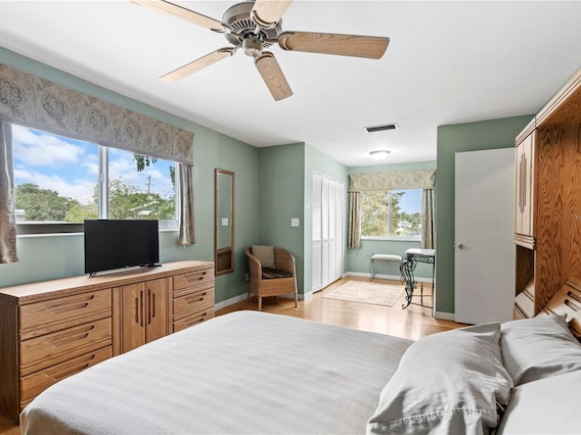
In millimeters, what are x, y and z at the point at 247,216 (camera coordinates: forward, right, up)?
(5056, -731, 8)

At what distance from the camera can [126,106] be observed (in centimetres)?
311

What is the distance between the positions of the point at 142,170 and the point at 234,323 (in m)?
2.31

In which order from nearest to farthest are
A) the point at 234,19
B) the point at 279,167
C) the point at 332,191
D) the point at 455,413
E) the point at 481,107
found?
the point at 455,413, the point at 234,19, the point at 481,107, the point at 279,167, the point at 332,191

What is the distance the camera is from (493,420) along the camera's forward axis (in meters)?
0.78

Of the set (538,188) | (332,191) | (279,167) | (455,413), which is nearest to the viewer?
(455,413)

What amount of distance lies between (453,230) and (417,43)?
264 centimetres

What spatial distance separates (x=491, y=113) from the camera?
12.1 feet

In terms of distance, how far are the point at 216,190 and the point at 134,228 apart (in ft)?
5.05

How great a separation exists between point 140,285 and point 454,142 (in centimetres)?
408

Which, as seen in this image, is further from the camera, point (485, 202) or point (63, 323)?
point (485, 202)

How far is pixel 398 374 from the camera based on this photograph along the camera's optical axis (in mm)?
1077

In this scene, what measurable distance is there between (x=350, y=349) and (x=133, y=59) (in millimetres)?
2631

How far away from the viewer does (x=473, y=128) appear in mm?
3978

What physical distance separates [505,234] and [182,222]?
386 centimetres

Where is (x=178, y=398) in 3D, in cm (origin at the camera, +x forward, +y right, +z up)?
(109, -41, -66)

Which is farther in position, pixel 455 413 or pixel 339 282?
pixel 339 282

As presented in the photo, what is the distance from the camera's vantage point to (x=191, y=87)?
2.91 metres

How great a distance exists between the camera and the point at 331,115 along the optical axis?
12.3 ft

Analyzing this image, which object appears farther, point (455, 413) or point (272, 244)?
point (272, 244)

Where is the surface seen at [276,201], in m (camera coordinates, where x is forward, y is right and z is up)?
(5.18, -0.24, 0.27)

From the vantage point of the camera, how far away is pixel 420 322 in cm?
397

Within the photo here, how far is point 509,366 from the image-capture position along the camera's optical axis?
1.14 metres
